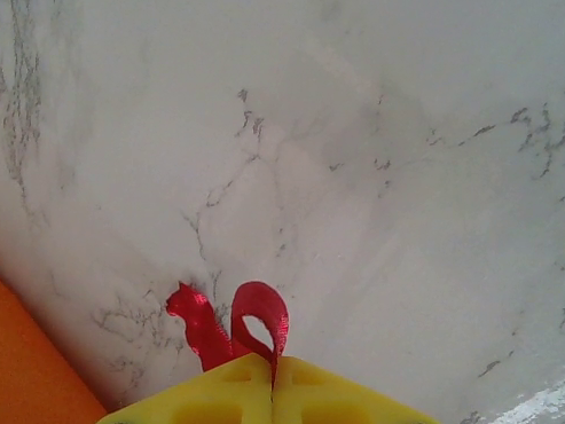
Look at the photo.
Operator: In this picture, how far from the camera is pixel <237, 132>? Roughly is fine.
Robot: 0.14 m.
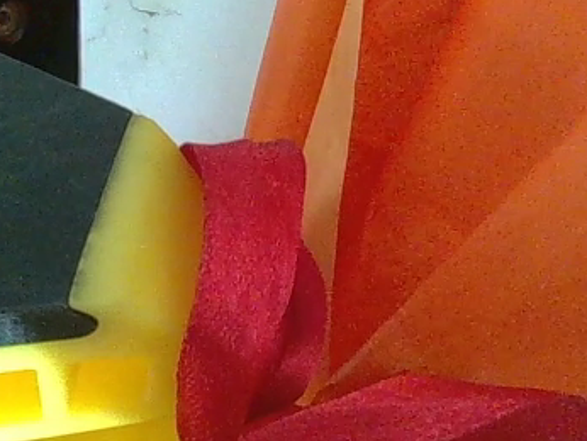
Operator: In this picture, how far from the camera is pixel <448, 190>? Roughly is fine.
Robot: 0.15 m.
